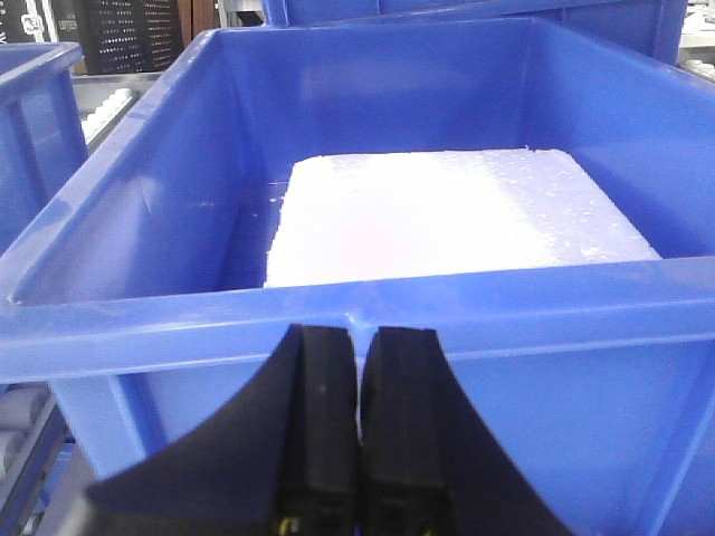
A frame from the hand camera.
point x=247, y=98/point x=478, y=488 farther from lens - Point x=247, y=98.
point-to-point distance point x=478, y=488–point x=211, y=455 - 3.4 cm.
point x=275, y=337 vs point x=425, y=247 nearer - Point x=275, y=337.
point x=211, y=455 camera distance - 7.0 cm.
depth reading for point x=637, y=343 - 16.7 cm.
